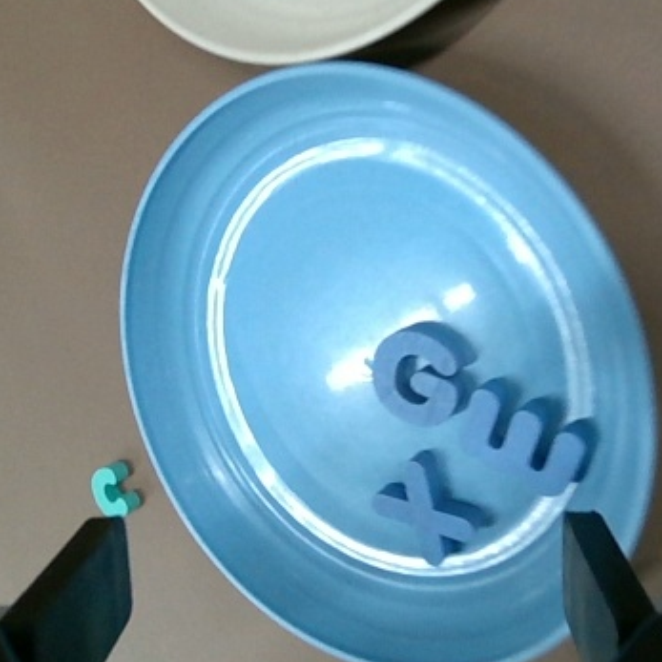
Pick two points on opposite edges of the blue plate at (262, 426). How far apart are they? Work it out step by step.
Actual span ≈ 19.0 cm
Edges: (244, 84), (531, 657)
Span in the image = √((531 - 244)² + (657 - 84)²) = 641 px
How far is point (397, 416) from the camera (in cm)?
24.4
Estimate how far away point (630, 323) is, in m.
0.185
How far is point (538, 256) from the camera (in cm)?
21.3
